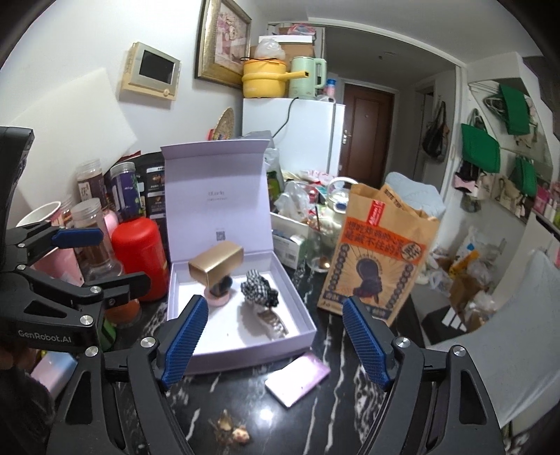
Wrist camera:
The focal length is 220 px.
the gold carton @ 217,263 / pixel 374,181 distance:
396.1 centimetres
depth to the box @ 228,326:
35.6 centimetres
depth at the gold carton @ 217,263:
34.6 centimetres
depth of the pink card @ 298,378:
26.5 centimetres
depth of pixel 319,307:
41.0 centimetres
